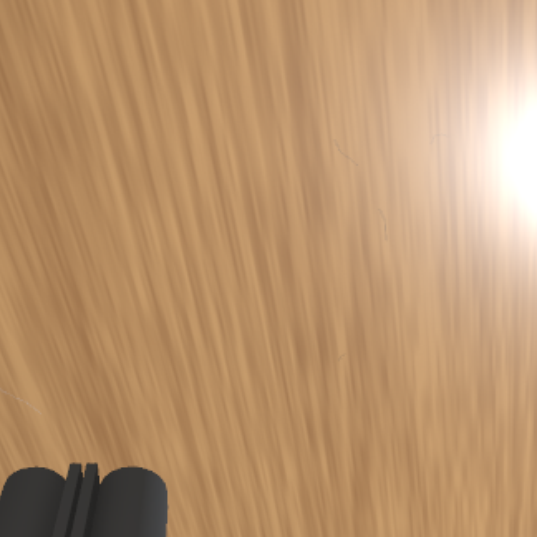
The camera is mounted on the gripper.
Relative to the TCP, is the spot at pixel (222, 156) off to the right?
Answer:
yes
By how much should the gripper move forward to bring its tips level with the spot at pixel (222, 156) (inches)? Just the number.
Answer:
5.8
